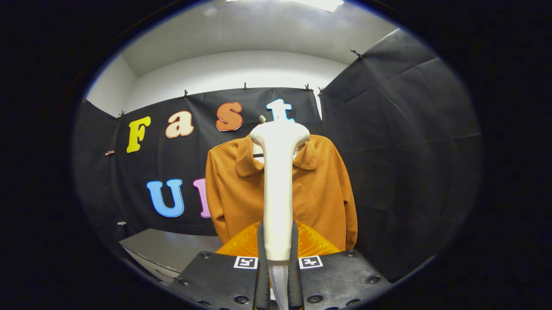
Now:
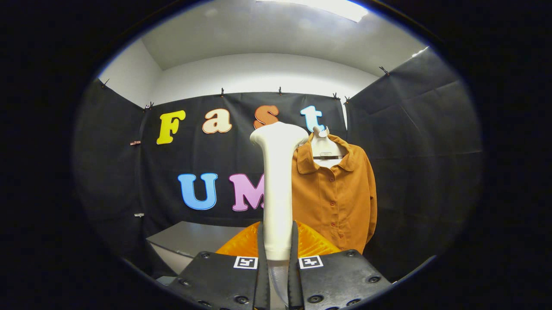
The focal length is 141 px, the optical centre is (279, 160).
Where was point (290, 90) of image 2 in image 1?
[257, 85]
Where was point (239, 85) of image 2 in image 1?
[205, 85]
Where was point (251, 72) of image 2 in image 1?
[217, 70]
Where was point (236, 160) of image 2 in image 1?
[199, 164]
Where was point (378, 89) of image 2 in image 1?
[352, 74]
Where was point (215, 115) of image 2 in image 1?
[178, 118]
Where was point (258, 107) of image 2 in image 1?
[220, 106]
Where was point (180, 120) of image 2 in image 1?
[146, 127]
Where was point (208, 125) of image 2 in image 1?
[171, 129]
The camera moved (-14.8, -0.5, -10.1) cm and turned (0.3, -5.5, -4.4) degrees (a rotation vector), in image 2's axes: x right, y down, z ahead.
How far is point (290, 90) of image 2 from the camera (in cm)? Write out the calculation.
Same point in image 1: (257, 85)
Lens distortion: too large to triangulate
Estimated depth ~ 123.5 cm
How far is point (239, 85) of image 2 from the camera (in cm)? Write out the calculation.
Same point in image 1: (205, 85)
Lens distortion: too large to triangulate
Estimated depth ~ 113.1 cm
